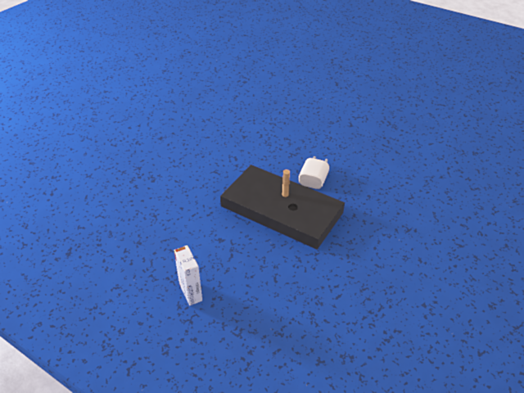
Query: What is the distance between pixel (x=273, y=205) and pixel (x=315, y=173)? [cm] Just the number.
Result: 9
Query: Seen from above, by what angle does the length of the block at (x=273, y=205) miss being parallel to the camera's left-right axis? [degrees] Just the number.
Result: 31
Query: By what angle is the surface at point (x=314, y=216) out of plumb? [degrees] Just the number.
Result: 90
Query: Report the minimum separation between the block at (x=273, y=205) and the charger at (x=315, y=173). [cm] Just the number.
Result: 2
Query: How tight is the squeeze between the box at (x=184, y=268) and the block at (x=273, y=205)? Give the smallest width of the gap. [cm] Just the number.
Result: 13
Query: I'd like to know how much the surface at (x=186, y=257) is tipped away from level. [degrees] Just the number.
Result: 0
